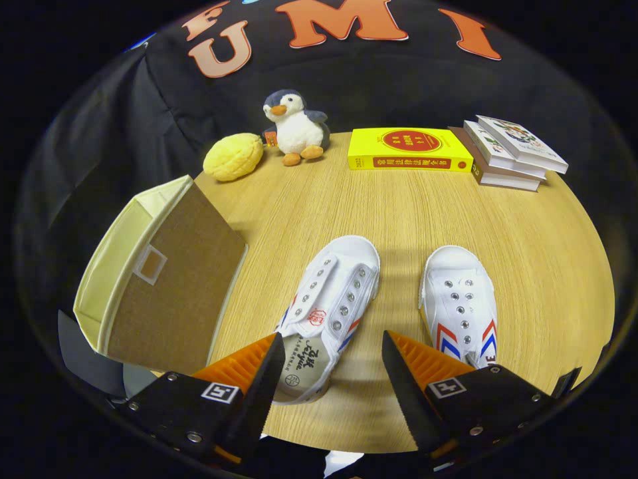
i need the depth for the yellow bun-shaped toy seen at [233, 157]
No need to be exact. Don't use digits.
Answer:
forty-eight centimetres
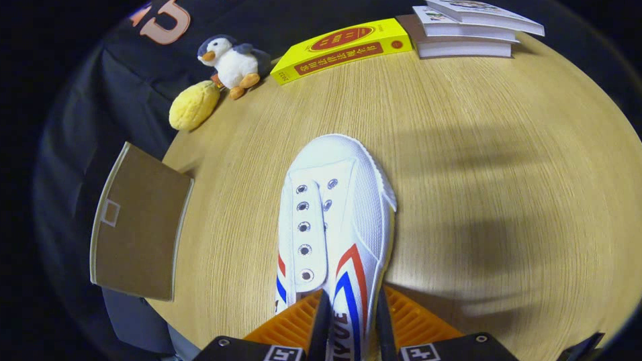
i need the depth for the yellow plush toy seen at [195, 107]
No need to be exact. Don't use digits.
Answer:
fifty centimetres
